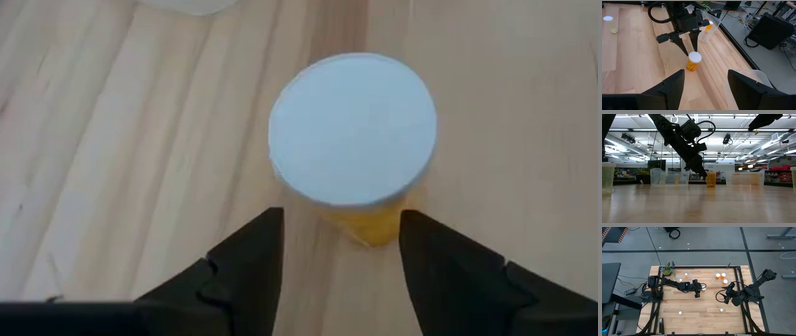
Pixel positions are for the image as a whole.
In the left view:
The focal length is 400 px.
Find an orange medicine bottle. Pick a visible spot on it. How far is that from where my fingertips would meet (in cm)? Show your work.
Where the fingertips would meet: at (349, 232), depth ≈ 11.0 cm
Orange medicine bottle: at (351, 140), depth ≈ 10.5 cm
Ahead = object depth − fingertip depth = 10.5 − 11.0 = -0.5 cm
Right of the fingertips ≈ 0.0 cm
Down from the fingertips ≈ -2.5 cm
Distance = √(ahead² + right² + down²) = √((-0.5)² + 0.0² + (-2.5)²) = 2.5 cm
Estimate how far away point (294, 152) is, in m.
0.107
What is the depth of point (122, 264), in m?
0.177
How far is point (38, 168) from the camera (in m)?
0.211
